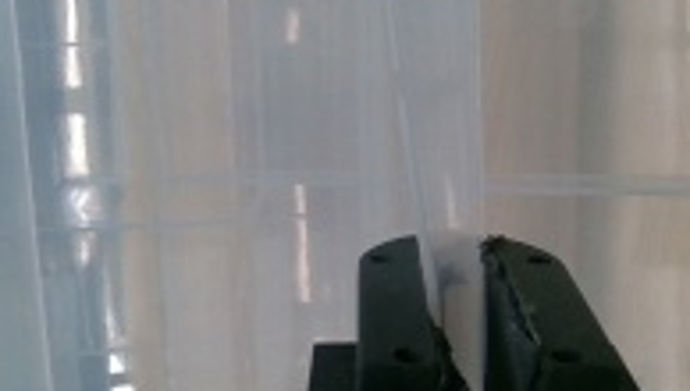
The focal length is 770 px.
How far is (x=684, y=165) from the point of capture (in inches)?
10.42

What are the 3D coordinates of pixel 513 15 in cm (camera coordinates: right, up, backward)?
(6.5, 6.9, -30.1)

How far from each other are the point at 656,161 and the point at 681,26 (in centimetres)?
4.6

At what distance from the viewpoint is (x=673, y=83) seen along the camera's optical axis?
265mm

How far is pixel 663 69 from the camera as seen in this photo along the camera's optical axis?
0.876 feet

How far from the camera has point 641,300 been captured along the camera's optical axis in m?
0.278

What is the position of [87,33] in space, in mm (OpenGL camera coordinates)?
(-74, 46, -230)

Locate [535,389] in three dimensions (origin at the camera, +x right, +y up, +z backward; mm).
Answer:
(20, -20, -78)

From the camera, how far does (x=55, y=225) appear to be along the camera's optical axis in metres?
0.238

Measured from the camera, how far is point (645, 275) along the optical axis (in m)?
0.276

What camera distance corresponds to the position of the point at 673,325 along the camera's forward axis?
0.271 metres

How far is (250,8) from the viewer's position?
0.669ft

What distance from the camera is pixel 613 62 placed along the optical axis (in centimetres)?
27.8

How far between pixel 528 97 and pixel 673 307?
0.096 m
